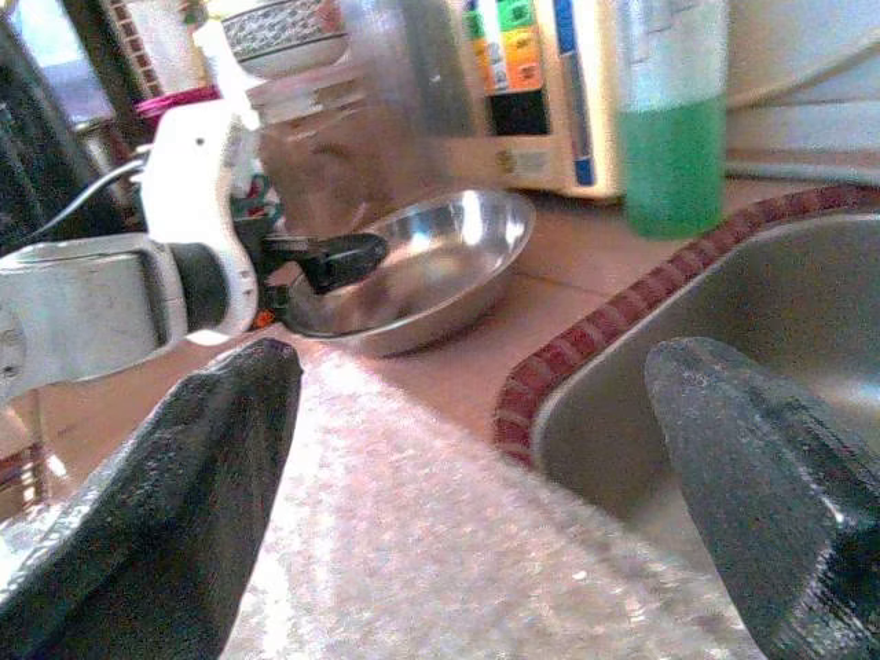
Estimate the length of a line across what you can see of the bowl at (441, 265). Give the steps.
Real span ≈ 14.8 cm
Endpoints: (292, 329), (532, 227)
Span in the image = √((532 − 292)² + (329 − 227)²) = 261 px
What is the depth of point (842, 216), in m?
0.348
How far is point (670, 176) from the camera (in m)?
0.332
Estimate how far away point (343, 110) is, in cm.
42.2
